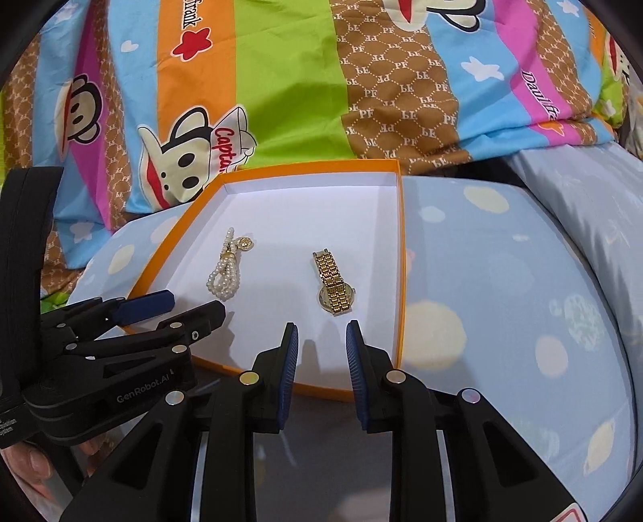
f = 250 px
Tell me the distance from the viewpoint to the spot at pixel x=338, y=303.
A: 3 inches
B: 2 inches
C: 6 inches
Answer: C
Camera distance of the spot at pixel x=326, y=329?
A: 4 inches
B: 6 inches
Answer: B
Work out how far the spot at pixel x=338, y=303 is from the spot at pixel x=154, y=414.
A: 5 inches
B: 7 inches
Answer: A
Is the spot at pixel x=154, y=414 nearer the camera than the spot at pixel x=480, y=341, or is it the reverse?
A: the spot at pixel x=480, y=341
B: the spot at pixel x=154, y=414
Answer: B
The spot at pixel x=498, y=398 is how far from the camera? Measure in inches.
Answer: 4 inches.
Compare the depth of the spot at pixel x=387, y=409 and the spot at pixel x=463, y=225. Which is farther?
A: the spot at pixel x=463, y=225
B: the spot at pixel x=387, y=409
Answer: A
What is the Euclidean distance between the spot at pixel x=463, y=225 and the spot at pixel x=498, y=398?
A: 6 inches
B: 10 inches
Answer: A
